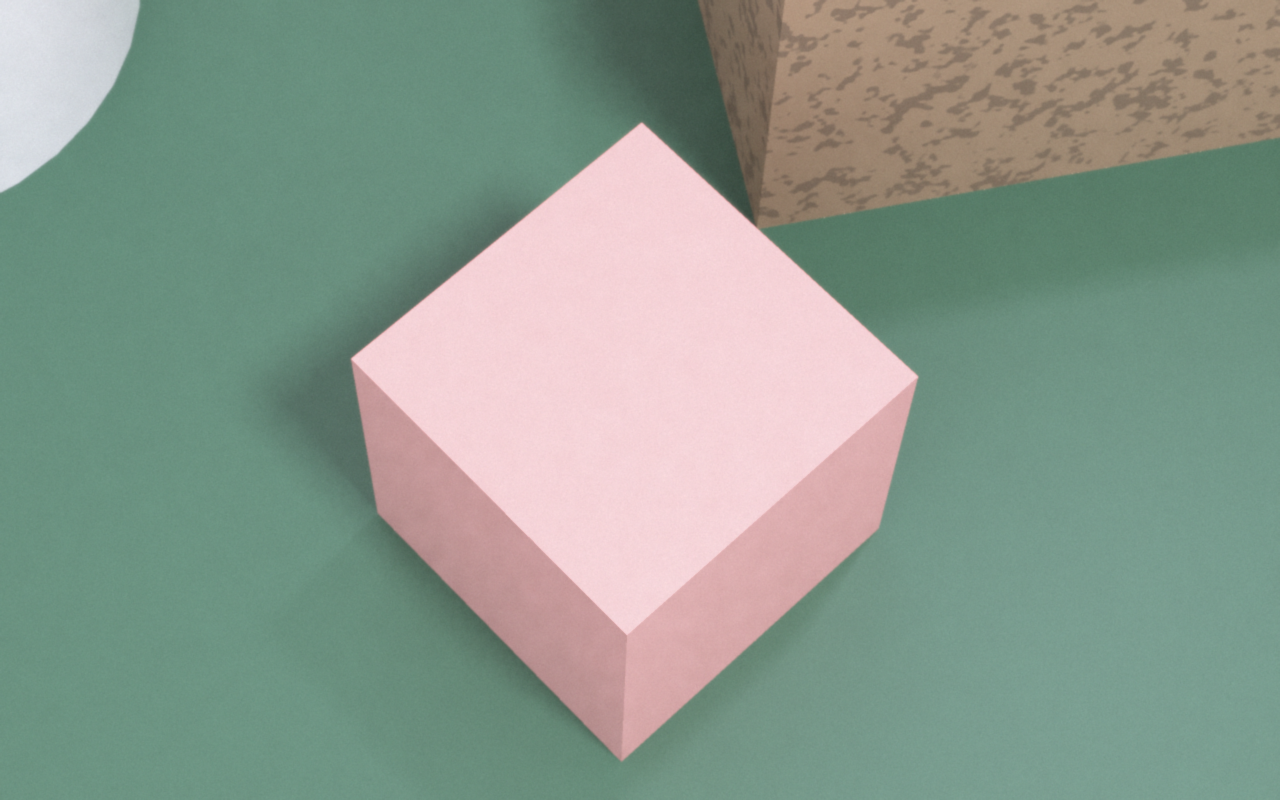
Query: Say the depth of the point at (x=750, y=422). Give it in millimetres. Answer in JSON.
Result: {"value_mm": 341}
Query: Depth to the cube located at (x=631, y=436), please. Give it in millimetres. Answer in JSON.
Result: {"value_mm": 340}
Query: Give me the depth of the point at (x=1074, y=165). Give it in millimetres. Answer in JSON.
Result: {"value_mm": 412}
Query: Please tell me the depth of the point at (x=211, y=357) as seen from the camera. Give it in millimetres. Answer in JSON.
Result: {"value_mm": 399}
Query: i need the depth for the point at (x=1171, y=136)
Give it in millimetres. Answer in JSON.
Result: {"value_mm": 410}
Query: I want to know how far the point at (x=1136, y=29) is from the camera. Give it in millimetres. Answer in JSON.
Result: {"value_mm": 379}
Query: How far does the point at (x=489, y=743) lie from the point of view of this shot? Give it in millimetres. Answer in JSON.
Result: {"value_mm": 375}
